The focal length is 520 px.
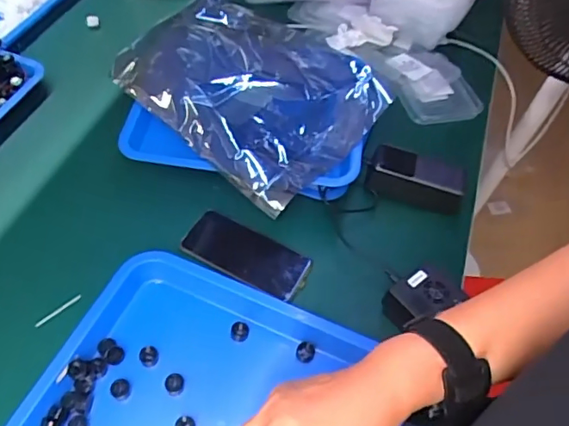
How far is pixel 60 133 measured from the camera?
0.948 m

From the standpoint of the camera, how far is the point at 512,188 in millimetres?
1660

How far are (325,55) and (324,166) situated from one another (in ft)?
0.562

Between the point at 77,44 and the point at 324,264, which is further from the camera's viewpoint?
the point at 77,44

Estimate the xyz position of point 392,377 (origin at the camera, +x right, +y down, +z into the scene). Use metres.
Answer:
(0.075, 0.115, 0.369)

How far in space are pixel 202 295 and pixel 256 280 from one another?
0.240ft

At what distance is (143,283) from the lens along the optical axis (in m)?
0.628

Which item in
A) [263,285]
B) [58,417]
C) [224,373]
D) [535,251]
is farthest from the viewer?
[535,251]

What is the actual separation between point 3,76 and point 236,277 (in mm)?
484

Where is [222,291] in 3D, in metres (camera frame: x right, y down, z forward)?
(-0.075, 0.094, 0.619)

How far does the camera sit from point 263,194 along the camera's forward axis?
2.130 ft

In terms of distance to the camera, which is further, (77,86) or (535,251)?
(535,251)

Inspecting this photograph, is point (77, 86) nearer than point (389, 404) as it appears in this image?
No

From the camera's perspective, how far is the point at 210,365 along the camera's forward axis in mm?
589

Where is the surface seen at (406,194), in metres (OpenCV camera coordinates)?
(0.172, -0.027, 0.744)

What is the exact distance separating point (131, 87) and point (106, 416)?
439mm

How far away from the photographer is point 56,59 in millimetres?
881

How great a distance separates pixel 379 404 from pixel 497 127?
2.573 ft

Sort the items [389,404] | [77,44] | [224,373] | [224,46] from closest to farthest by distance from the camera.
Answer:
[389,404], [224,373], [224,46], [77,44]

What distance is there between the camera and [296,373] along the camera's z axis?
1.952 ft

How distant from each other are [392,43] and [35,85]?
59.7 centimetres

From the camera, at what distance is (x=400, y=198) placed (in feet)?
2.471

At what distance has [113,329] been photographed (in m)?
0.591
